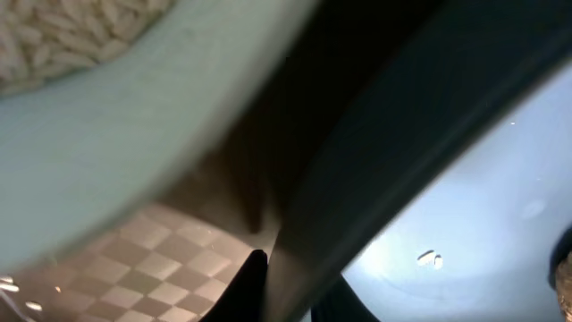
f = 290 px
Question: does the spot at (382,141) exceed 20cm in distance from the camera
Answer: no

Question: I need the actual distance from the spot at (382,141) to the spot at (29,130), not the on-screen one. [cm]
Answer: 9.5

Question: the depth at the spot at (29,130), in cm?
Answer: 7.8

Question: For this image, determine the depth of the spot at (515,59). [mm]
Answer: 68

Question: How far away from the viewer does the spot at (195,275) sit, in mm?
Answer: 106

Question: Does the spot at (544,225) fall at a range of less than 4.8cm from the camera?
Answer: no

